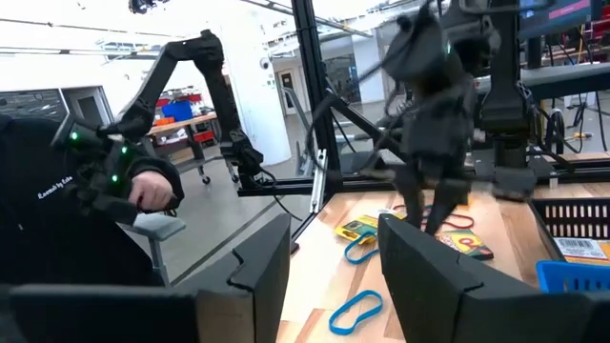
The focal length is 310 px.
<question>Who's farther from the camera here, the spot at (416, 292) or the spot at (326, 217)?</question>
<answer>spot at (326, 217)</answer>
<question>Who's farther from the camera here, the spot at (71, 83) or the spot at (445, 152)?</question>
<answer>spot at (71, 83)</answer>
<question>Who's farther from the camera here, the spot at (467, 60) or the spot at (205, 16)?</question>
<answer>spot at (205, 16)</answer>
